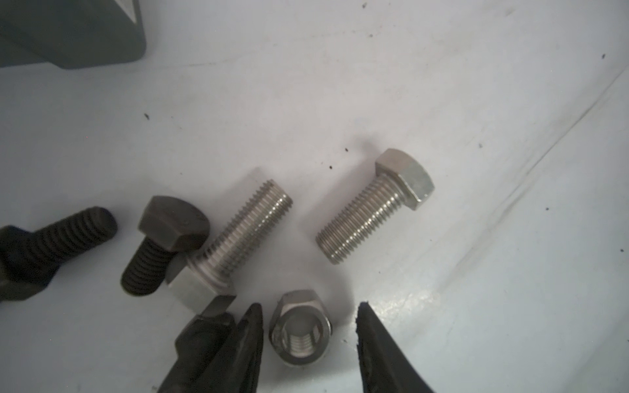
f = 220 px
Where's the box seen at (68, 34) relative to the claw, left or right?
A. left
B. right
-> A. left
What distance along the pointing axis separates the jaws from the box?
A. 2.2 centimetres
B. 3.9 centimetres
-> A. 2.2 centimetres
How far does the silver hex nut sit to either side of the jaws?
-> left 0.4 centimetres
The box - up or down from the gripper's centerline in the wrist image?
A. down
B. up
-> B. up
